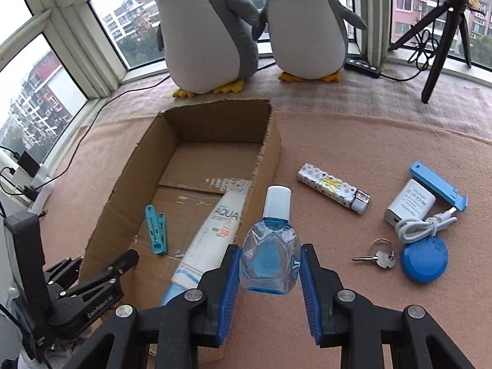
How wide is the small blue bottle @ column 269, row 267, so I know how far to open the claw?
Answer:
0.026 m
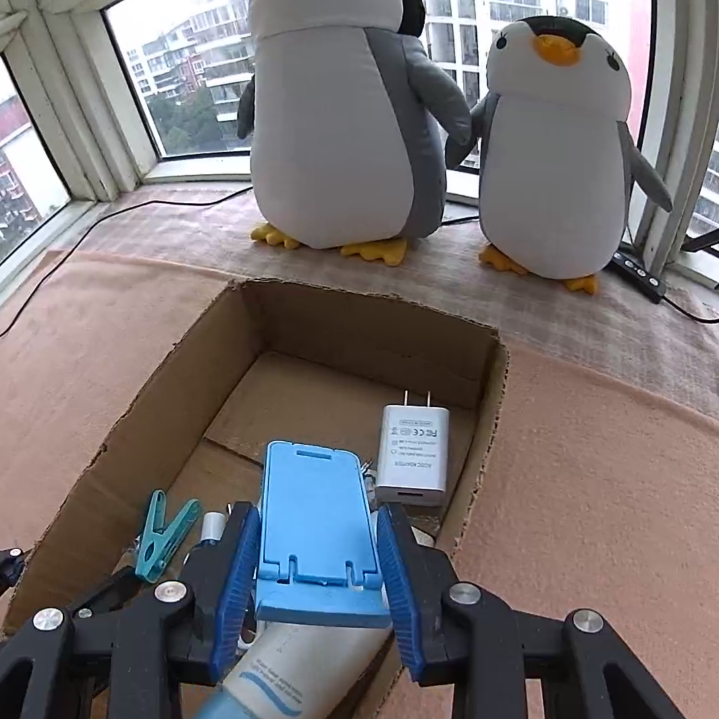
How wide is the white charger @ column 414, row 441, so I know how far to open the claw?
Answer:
0.034 m
